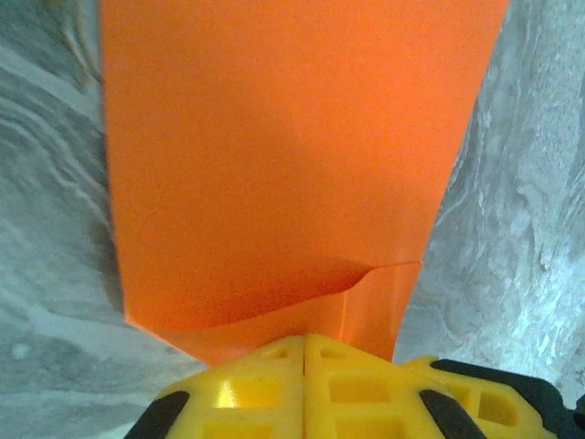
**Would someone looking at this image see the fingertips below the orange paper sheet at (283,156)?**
Yes

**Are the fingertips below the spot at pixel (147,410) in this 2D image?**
No

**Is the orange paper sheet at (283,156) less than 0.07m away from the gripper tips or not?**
Yes

